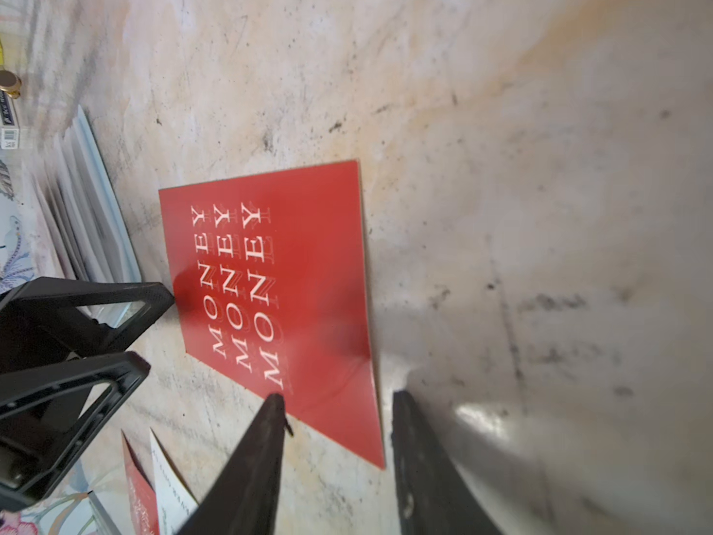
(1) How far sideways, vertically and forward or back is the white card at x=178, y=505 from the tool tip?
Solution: Move the gripper 12.5 centimeters left, 20.3 centimeters down and 7.4 centimeters forward.
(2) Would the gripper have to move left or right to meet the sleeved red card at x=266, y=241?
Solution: The answer is left.
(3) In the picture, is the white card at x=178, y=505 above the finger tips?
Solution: Nope.
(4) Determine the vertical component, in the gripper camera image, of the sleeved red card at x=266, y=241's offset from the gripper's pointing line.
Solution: Go 2.8 centimeters up.
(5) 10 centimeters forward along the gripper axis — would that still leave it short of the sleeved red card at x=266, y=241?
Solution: Nope.
